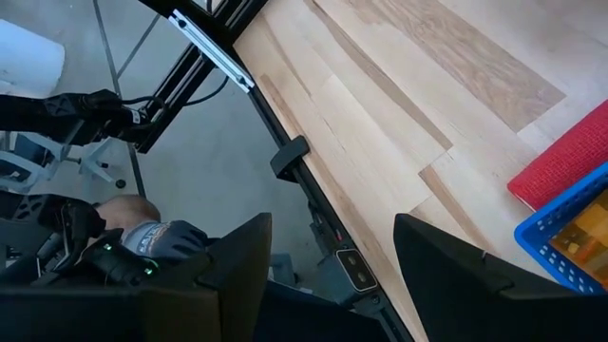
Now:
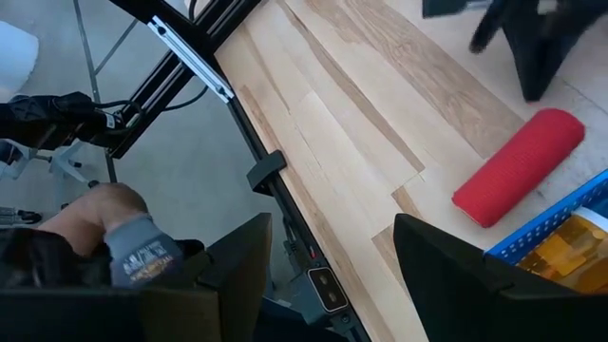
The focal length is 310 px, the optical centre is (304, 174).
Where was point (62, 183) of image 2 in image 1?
[91, 184]
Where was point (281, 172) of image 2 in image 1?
[305, 157]
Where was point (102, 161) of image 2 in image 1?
[127, 161]
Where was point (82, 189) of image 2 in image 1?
[109, 189]
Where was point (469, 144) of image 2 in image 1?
[500, 118]
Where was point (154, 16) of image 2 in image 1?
[174, 10]
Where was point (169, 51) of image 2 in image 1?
[189, 45]
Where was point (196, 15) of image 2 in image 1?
[214, 8]
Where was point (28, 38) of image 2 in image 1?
[55, 46]
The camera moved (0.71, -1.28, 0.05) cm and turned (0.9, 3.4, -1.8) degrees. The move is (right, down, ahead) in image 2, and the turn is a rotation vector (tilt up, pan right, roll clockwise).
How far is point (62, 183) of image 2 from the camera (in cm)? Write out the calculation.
In image 1: (91, 184)
Lens distortion: small
Without the rotation = (91, 184) rotated by (-0.9, -3.4, 1.8) degrees = (62, 182)
Shift in y = 182 - 183 = -1 px, too small to triangulate
Estimated depth ≈ 265.2 cm
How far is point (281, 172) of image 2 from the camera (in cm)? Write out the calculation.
In image 1: (305, 157)
Lens distortion: small
Without the rotation = (305, 157) rotated by (-0.9, -3.4, 1.8) degrees = (287, 162)
Shift in y = 162 - 172 = -10 px
Pixels from centre = 162 - 174 = -12 px
Depth = (focal length * move down - pixels from centre * move ahead) / shift = (310 * (-1.28) - (-12) * 0.05) / (-10) = (-396.8 - (-0.6)) / (-10) = -396.2 / (-10) = 39.6 cm
